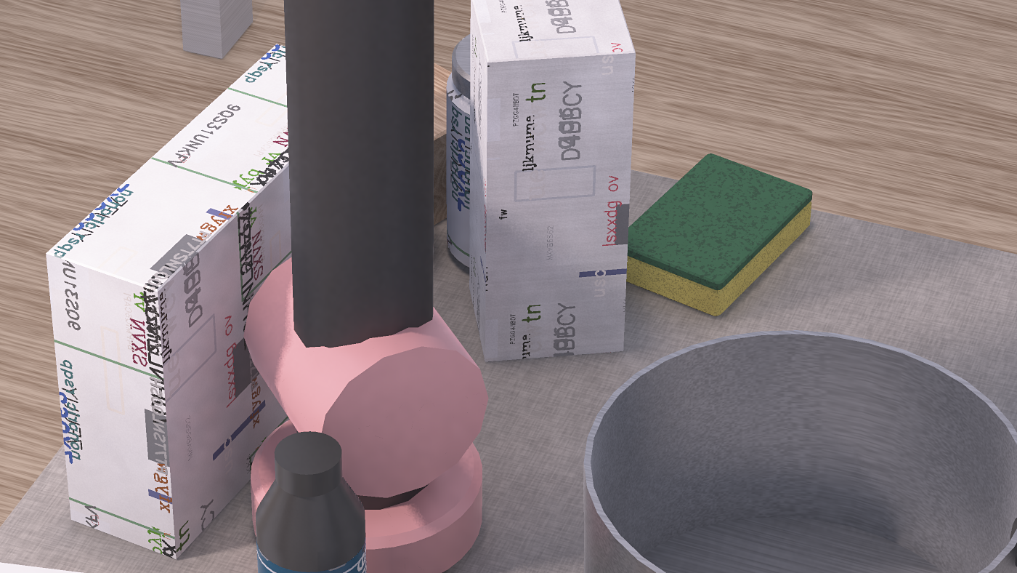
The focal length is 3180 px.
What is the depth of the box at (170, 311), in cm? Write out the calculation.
Actual span ≈ 19.8 cm
Endpoints: (165, 145), (178, 556)
Apparent span = √((178 - 165)² + (556 - 145)²) = 411 px
Distance from the camera = focal length · actual span / apparent span = 3180 · 19.8 / 411 = 153.2 cm
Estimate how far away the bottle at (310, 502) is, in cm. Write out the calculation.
Actual span ≈ 4.5 cm
Endpoints: (261, 502), (361, 502)
Apparent span = 361 - 261 = 100 px
Distance from the camera = focal length · actual span / apparent span = 3180 · 4.5 / 100 = 143.1 cm
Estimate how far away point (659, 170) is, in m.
3.35
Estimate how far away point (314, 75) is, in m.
1.37
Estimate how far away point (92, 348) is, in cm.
148.1
